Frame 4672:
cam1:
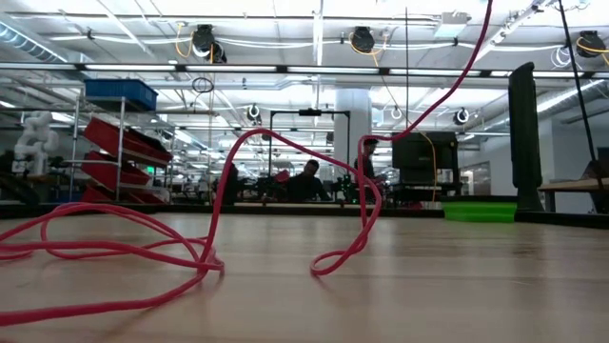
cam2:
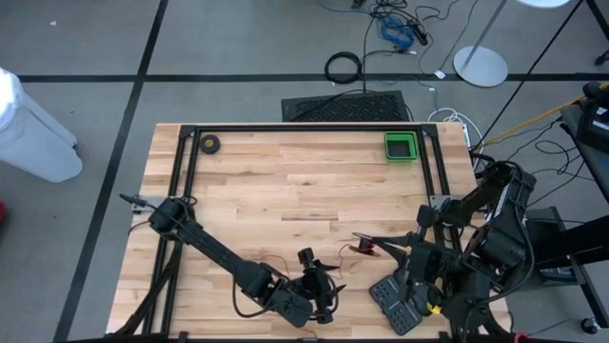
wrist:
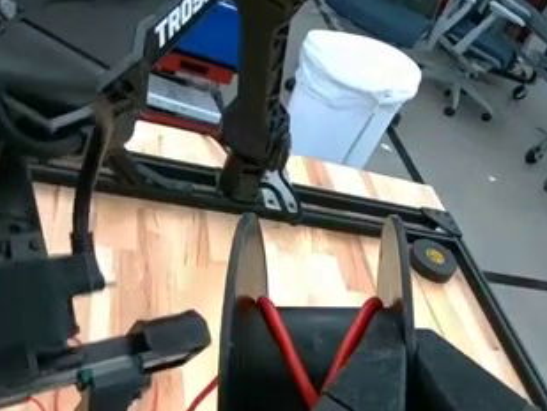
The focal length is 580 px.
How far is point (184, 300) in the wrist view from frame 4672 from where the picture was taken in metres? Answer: 0.644
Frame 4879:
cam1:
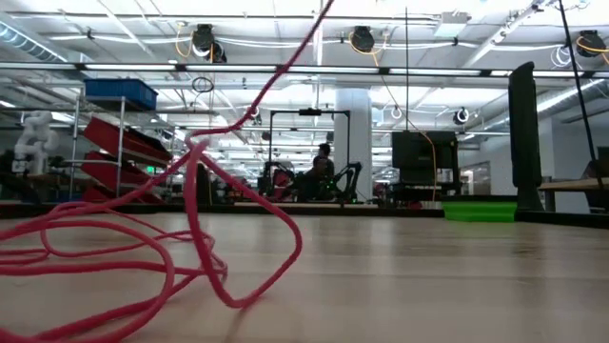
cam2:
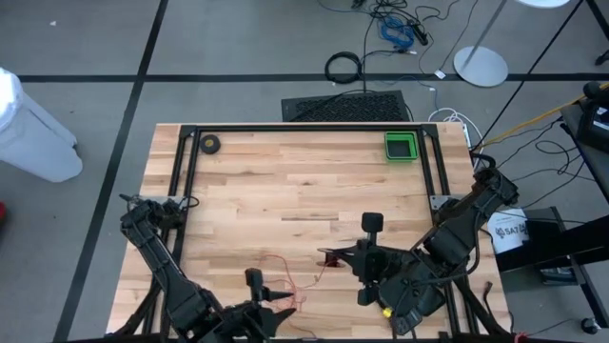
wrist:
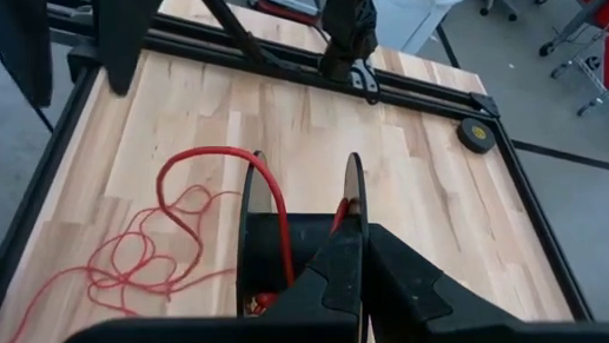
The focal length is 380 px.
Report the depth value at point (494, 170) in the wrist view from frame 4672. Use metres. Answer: 3.246
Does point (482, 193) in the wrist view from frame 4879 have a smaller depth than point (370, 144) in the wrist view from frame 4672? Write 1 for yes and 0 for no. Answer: 1
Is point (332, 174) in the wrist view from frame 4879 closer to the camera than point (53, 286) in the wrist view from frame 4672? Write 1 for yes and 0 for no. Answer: 0
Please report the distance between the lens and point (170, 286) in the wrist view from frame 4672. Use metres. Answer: 0.654
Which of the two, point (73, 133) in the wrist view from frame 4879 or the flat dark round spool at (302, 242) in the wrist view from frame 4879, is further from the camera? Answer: point (73, 133) in the wrist view from frame 4879
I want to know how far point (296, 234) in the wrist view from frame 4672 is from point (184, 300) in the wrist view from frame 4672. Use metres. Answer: 0.217
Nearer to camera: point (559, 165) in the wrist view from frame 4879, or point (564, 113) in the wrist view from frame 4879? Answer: point (559, 165) in the wrist view from frame 4879
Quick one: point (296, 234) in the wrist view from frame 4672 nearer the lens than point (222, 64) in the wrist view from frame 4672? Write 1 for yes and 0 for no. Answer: 1
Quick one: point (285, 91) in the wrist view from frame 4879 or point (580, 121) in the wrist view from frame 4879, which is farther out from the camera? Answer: point (580, 121) in the wrist view from frame 4879
